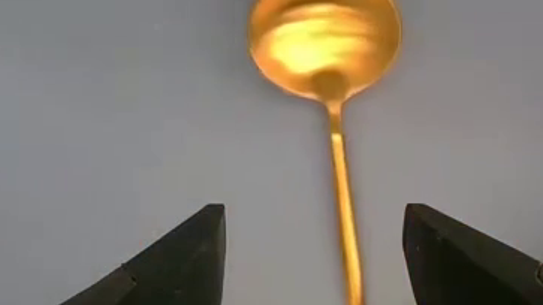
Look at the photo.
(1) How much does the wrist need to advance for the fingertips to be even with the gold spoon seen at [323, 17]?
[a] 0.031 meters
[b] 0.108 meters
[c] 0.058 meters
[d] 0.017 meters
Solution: [c]
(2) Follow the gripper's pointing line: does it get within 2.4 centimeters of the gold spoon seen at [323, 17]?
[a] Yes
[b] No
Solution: [b]
